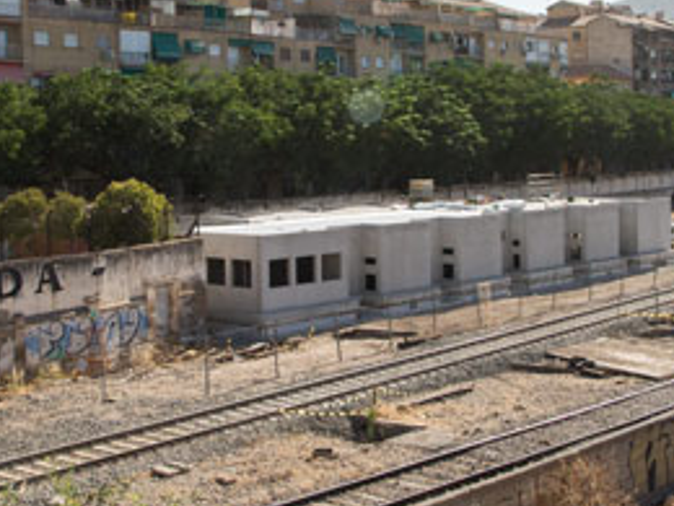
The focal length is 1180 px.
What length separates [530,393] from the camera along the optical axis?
23.8 metres

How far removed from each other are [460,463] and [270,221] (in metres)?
18.5

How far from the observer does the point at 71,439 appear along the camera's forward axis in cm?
1980

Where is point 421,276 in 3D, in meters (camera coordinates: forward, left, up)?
(36.24, -2.56, -0.70)

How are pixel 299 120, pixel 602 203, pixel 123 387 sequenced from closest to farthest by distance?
pixel 123 387, pixel 602 203, pixel 299 120

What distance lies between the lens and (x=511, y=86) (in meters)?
71.6

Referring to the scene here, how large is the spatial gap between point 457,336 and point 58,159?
22404 mm

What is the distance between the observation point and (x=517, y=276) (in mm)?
39961

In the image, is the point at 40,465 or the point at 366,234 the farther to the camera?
the point at 366,234

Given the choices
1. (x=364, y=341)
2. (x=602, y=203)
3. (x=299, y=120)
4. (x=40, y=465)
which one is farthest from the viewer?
(x=299, y=120)

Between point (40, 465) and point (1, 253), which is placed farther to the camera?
point (1, 253)

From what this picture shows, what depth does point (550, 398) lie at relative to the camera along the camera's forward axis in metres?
23.3

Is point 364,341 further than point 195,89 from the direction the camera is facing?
No

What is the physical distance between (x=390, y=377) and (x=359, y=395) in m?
1.83

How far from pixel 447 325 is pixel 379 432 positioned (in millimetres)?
12593

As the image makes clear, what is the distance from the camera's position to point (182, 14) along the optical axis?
68.0 metres

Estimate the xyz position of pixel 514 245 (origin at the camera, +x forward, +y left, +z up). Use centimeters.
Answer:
(4069, -608, 29)

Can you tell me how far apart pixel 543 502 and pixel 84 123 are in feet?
111

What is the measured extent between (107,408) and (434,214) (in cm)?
1813

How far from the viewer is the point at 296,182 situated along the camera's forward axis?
57.6 m

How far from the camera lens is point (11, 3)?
189ft

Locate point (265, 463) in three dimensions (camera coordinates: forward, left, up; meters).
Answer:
(18.43, 1.11, -3.24)

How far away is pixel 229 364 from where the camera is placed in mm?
27303
